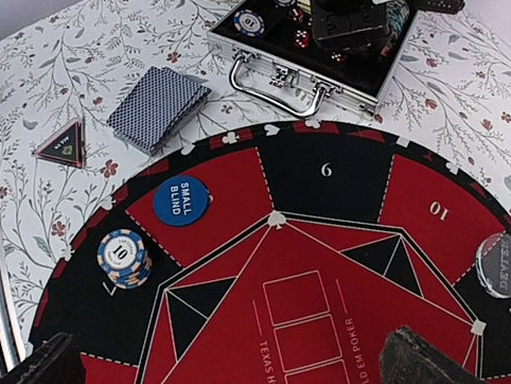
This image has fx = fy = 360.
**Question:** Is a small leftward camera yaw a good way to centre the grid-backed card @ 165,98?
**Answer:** yes

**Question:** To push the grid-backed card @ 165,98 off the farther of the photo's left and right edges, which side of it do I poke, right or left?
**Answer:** left

